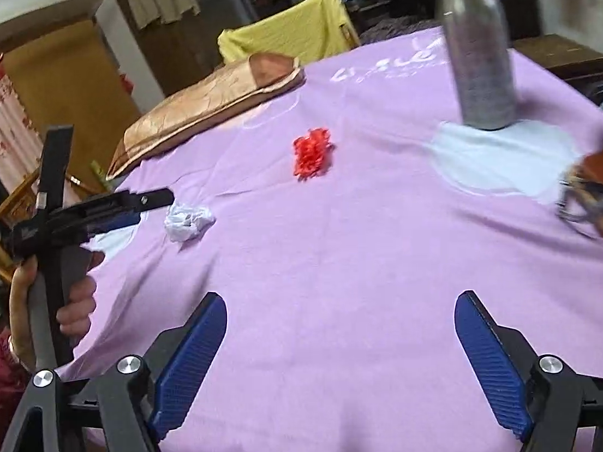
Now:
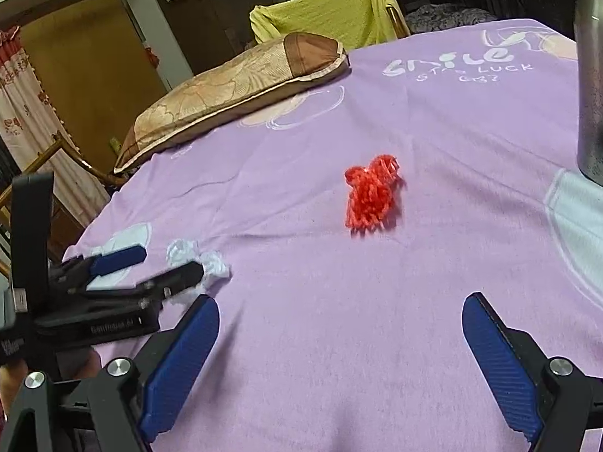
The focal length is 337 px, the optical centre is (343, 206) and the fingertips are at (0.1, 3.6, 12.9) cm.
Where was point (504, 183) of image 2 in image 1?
[403, 136]
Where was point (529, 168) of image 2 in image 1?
[423, 125]
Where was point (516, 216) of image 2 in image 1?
[406, 152]
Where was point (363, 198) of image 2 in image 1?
[304, 155]
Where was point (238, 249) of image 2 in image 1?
[219, 204]
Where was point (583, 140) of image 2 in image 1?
[460, 100]
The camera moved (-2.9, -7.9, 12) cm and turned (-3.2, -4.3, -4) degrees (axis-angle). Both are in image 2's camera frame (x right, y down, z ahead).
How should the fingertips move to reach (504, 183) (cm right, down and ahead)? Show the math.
Match in image 1: (403, 136)
Lens distortion: too large to triangulate
Depth ≈ 25.9 cm
Right of the camera ≈ 13.5 cm
Down from the camera ≈ -1.9 cm
Offset = (right, down, depth) − fingertips = (13.5, -1.9, 25.9) − (0.1, 3.6, 12.9) = (13.4, -5.5, 13.0) cm
Would closing now pinch that exact spot? no
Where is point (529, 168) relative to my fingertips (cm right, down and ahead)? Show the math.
Match in image 1: (423, 125)
Lens distortion: too large to triangulate
Depth ≈ 25.8 cm
Right of the camera ≈ 16.0 cm
Down from the camera ≈ -3.2 cm
Offset = (right, down, depth) − fingertips = (16.0, -3.2, 25.8) − (0.1, 3.6, 12.9) = (15.9, -6.8, 12.9) cm
Would closing now pinch that exact spot? no
